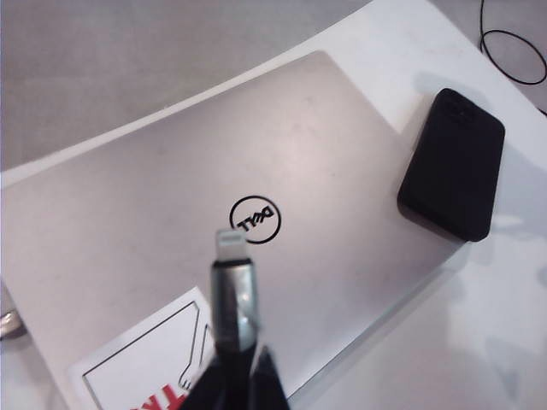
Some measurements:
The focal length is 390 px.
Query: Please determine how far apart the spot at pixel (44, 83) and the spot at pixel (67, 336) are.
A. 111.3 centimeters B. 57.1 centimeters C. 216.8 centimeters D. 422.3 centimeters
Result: A
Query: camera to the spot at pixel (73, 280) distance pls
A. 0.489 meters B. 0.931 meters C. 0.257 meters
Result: C
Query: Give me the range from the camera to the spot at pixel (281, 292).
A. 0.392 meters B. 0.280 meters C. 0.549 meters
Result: B
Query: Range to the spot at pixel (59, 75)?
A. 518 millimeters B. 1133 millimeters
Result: B
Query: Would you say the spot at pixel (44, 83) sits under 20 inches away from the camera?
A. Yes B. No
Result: B
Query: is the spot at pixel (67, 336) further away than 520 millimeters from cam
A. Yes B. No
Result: B
